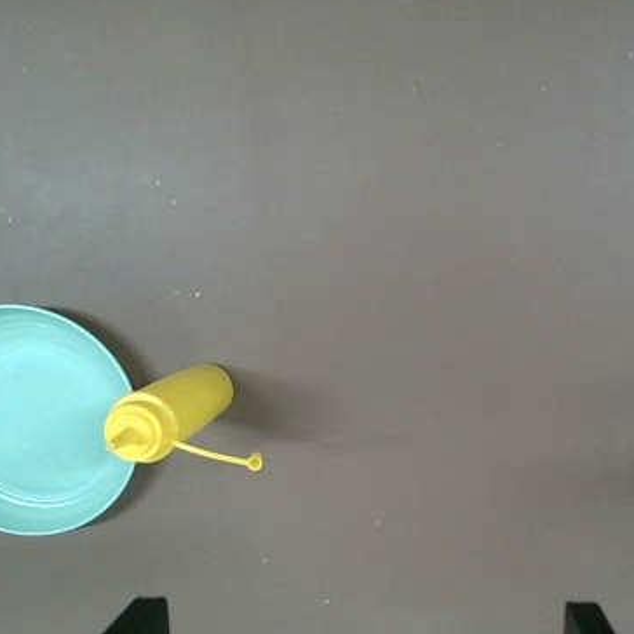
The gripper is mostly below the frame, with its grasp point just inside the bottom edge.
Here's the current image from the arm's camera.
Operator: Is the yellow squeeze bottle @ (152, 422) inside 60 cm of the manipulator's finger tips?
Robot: yes
